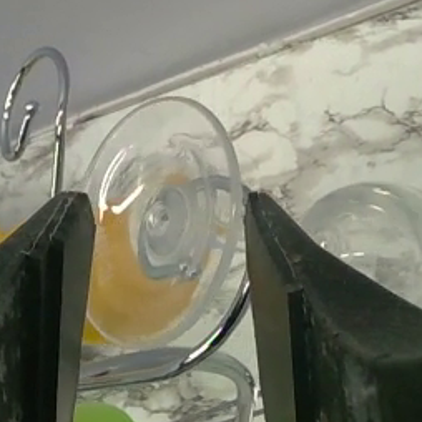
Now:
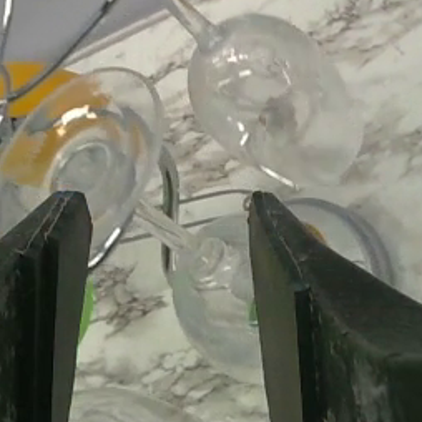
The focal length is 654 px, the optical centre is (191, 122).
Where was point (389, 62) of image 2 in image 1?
out of view
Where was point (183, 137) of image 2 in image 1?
hidden
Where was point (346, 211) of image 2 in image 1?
out of view
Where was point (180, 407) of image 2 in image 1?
out of view
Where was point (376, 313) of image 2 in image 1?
on the gripper
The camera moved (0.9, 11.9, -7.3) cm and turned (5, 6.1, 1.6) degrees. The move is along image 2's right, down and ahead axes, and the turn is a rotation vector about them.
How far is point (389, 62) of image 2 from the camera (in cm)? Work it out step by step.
In image 1: out of view, so can't triangulate
Depth by eye ≈ 55.0 cm
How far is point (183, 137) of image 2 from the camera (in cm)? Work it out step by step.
In image 1: hidden, so can't triangulate
Depth by eye ≈ 65.0 cm
